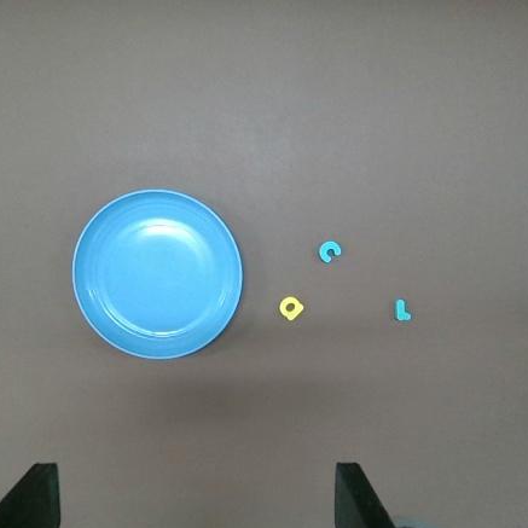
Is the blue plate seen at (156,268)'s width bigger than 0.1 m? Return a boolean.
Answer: true
